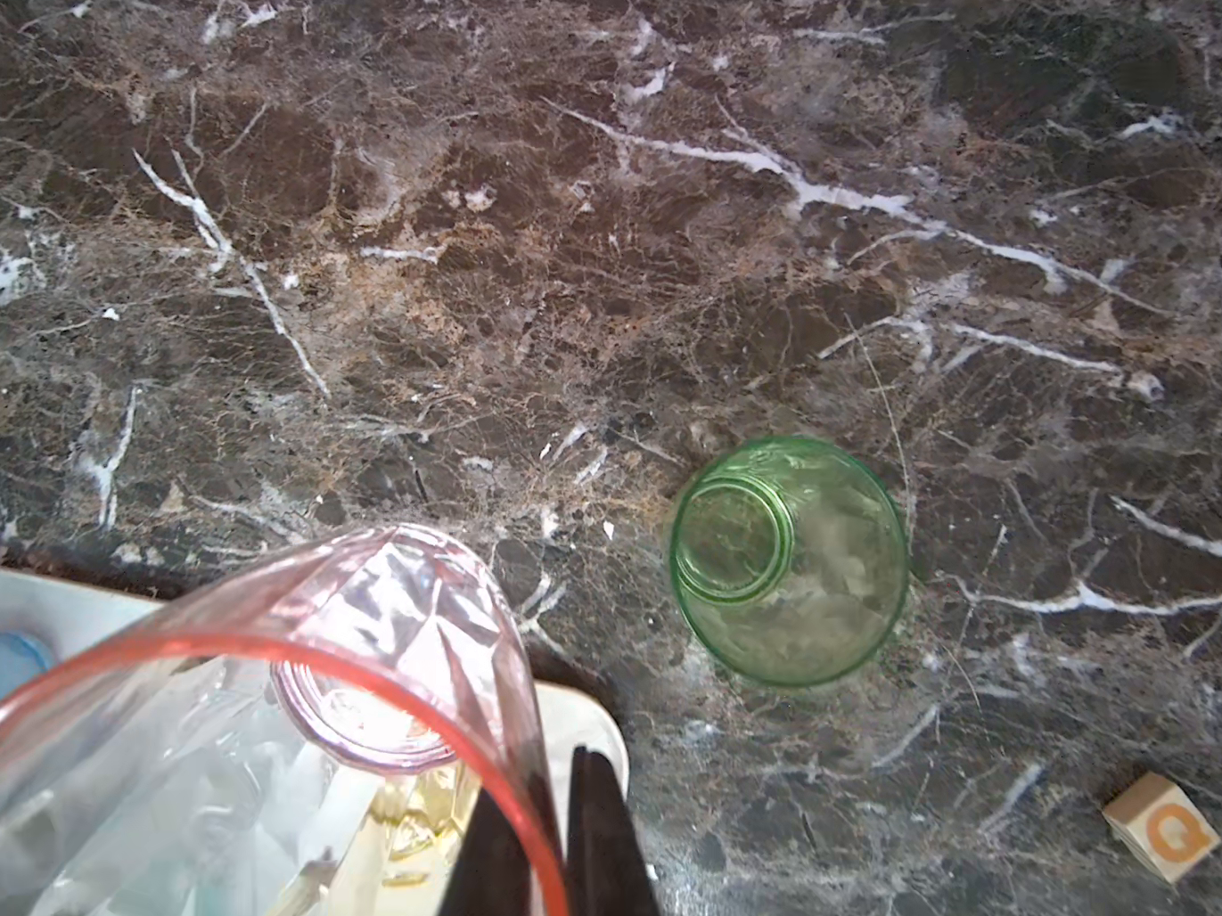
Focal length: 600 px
How far is it from the small wooden block at <1152, 816> over to the short green tumbler at <790, 568>? Report lengths in millimetres. 186 mm
Set the gripper width for the short green tumbler: how wide is it? Report lengths in millimetres. 115 mm
